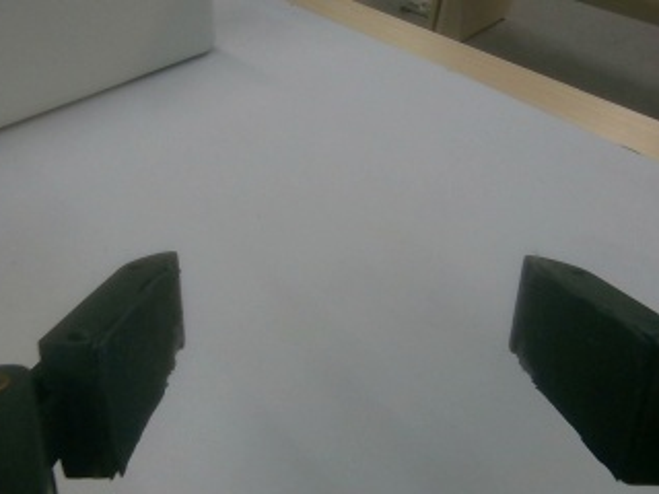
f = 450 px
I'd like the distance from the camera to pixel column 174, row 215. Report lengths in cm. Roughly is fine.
27 cm or so.
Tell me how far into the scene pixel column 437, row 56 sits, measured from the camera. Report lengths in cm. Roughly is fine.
It's about 44 cm away.
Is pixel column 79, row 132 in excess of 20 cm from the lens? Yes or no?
Yes.
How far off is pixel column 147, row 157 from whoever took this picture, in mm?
298 mm, roughly.
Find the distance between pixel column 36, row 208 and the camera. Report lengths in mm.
About 263 mm from the camera.
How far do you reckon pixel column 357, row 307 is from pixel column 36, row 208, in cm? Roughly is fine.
Around 20 cm, point to point.
